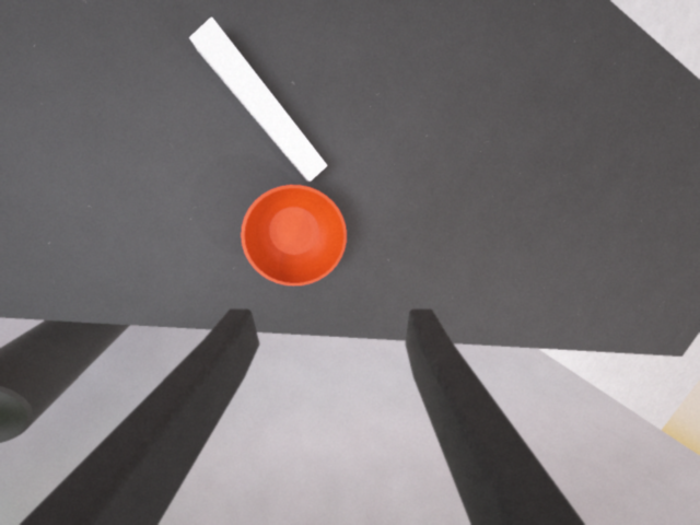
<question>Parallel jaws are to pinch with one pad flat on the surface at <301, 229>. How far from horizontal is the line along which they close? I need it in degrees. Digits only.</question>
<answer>90</answer>
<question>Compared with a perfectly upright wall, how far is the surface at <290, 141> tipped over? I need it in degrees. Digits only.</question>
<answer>90</answer>
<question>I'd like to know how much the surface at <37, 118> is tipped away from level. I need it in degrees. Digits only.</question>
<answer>0</answer>
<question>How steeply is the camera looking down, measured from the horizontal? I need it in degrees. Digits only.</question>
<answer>65</answer>
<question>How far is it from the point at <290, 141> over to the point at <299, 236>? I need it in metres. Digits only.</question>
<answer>0.109</answer>
